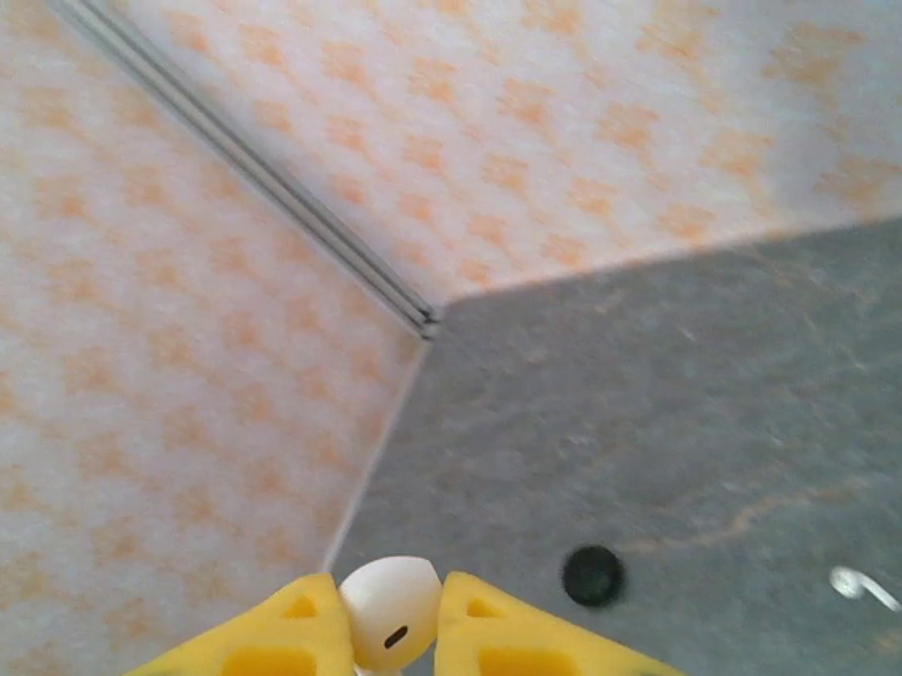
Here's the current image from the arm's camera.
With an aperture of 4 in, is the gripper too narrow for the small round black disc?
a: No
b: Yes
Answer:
a
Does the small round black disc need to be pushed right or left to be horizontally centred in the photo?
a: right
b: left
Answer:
b
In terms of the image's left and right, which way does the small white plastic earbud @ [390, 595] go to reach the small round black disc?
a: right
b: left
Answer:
a
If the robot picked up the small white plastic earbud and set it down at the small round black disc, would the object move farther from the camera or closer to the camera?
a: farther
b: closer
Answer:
a
